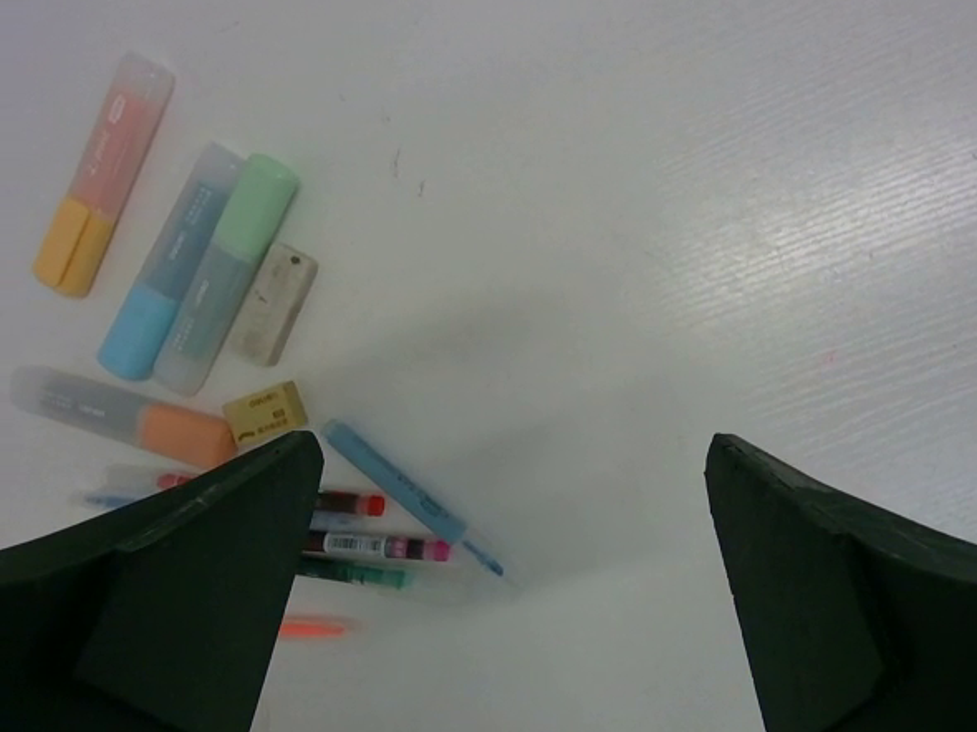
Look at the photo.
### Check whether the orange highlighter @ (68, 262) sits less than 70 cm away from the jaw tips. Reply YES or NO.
YES

